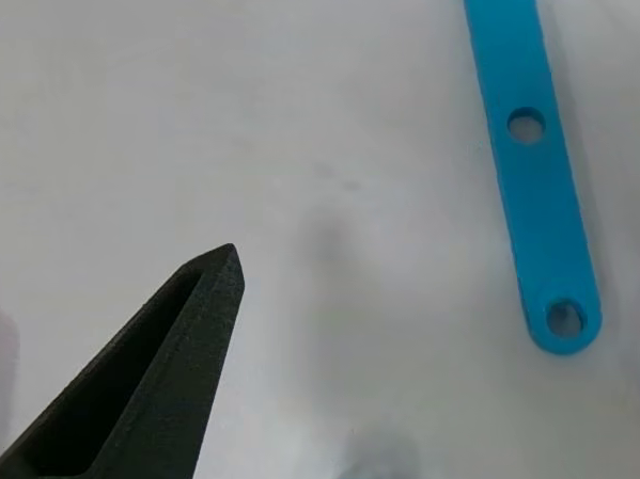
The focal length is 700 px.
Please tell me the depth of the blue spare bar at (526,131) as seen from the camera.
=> 7 inches
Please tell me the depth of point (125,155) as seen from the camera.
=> 8 inches
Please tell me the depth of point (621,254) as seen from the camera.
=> 7 inches
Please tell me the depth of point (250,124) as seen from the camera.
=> 8 inches
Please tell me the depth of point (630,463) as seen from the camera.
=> 6 inches
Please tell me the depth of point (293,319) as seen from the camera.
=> 7 inches
